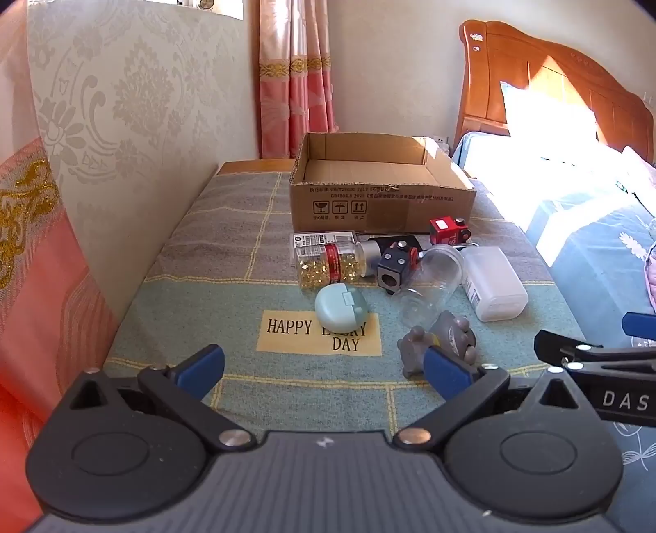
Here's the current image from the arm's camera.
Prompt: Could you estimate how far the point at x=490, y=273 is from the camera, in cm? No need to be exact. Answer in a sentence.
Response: The depth is 31cm.

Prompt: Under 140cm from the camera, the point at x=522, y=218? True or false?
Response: True

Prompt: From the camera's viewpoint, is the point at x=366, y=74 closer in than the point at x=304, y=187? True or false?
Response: False

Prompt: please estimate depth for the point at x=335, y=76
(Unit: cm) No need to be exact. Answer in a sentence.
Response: Its depth is about 128cm.

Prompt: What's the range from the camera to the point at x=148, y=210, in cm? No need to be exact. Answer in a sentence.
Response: The point at x=148, y=210 sits about 36cm away.

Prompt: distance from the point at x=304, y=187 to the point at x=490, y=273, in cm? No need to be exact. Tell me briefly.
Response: Just about 24cm.

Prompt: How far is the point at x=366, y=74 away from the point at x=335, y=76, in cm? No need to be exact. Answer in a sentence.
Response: I'd say 15cm.

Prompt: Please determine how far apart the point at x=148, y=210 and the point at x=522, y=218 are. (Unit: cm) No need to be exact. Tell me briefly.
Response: Approximately 104cm.

